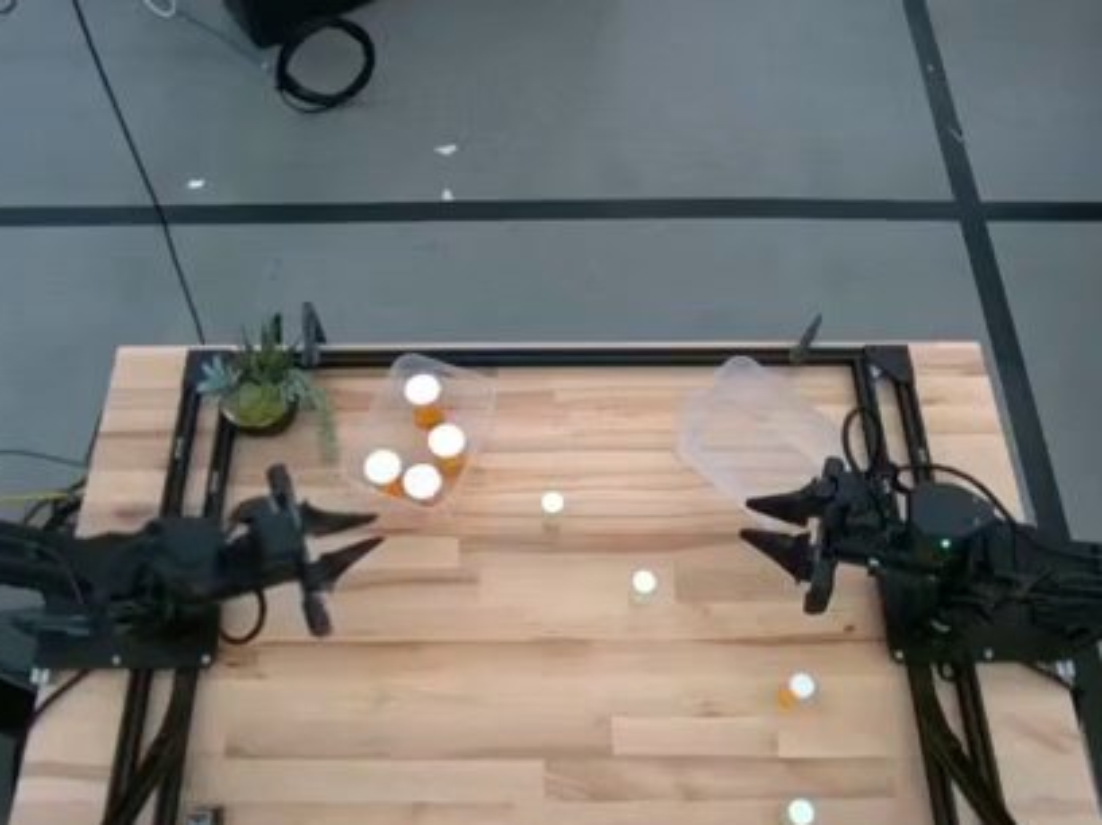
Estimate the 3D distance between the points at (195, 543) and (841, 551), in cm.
63.8
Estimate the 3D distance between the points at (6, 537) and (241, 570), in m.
0.21
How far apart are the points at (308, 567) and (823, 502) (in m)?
0.55
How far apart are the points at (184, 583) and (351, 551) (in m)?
0.17
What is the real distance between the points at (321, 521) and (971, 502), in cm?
63.9
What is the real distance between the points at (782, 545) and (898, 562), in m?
0.12
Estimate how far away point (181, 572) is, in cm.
78.0
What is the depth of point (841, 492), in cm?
85.1
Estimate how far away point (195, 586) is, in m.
0.82
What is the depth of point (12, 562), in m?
0.81
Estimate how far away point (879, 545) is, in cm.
87.2
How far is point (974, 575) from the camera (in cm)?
83.6
